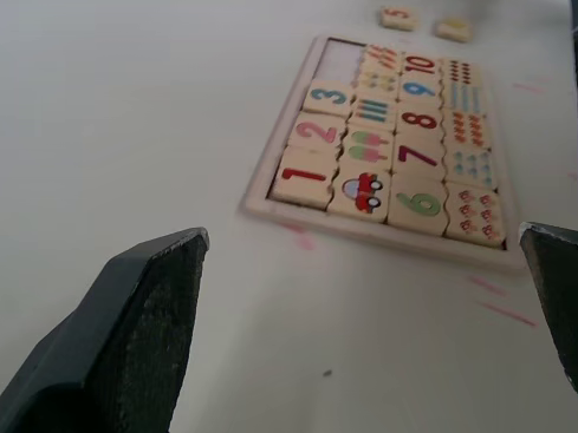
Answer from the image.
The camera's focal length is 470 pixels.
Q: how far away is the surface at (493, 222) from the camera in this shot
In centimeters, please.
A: It's 22.0cm away.
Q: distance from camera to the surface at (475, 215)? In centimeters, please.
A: Around 22.2cm.
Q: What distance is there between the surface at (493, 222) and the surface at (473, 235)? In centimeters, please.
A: I'd say 1.7cm.
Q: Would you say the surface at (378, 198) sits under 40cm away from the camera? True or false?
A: True.
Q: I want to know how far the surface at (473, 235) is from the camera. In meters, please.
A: Somewhere near 0.211m.
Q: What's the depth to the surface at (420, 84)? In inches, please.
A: Maybe 11.9in.
